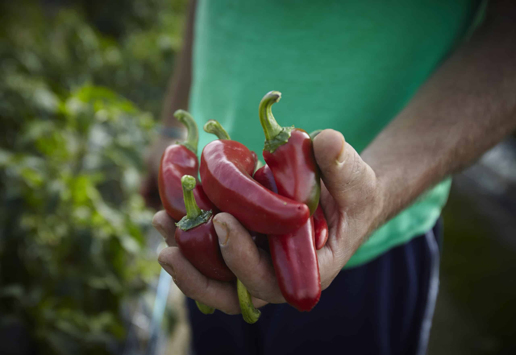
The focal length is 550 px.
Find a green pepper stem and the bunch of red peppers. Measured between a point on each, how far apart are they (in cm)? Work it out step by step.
Green pepper stem: pixel (268, 115), depth ≈ 34.6 cm
Bunch of red peppers: pixel (249, 202), depth ≈ 33.5 cm
Gap across the image ≈ 5.6 cm
Depth gap = 34.6 - 33.5 = 1.1 cm
Total distance = √(gap across the image² + depth gap²) = √(5.6² + 1.1²) = 5.7 cm
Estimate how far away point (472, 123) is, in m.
0.42
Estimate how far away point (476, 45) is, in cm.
44.1
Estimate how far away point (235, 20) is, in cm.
50.8
